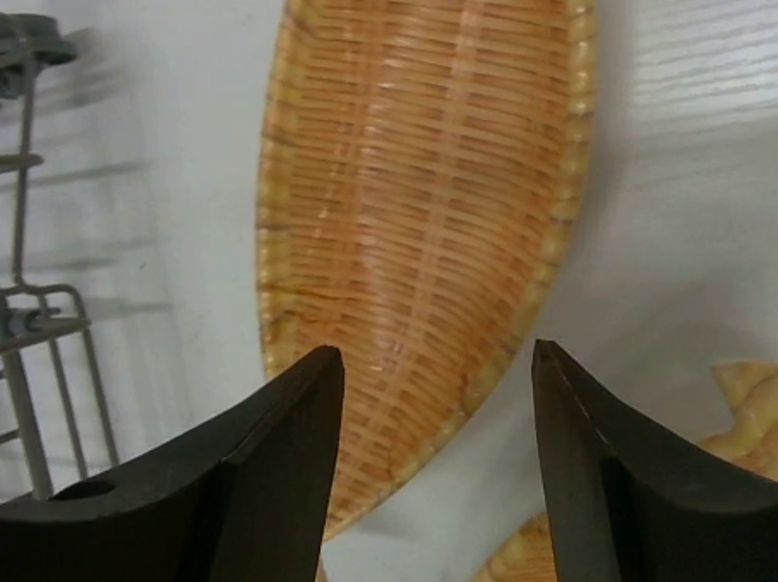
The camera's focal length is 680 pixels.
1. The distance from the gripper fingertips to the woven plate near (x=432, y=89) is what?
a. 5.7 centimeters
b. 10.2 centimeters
b
